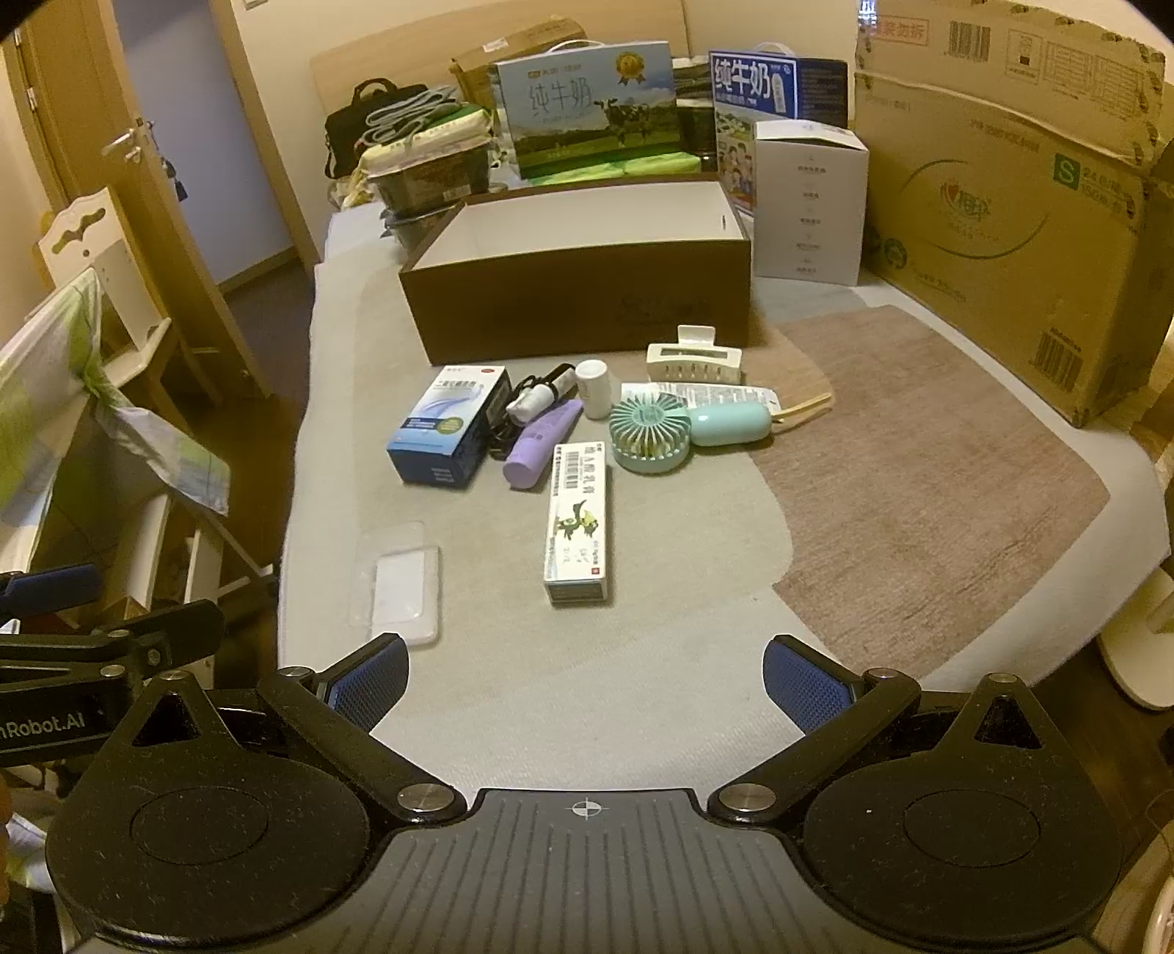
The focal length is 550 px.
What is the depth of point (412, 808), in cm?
5.5
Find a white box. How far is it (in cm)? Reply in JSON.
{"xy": [807, 205], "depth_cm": 52.8}
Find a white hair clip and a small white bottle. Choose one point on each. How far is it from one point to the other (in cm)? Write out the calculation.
White hair clip: at (693, 359), depth ≈ 47.2 cm
Small white bottle: at (593, 388), depth ≈ 45.1 cm
Gap in the image plane ≈ 9.5 cm
Depth gap = 47.2 - 45.1 = 2.1 cm
Distance = sqrt(gap in the image plane^2 + depth gap^2) = sqrt(9.5^2 + 2.1^2) = 9.7 cm
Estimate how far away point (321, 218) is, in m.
1.617
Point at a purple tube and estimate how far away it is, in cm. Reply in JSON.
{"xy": [542, 444], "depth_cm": 43.3}
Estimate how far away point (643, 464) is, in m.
0.418
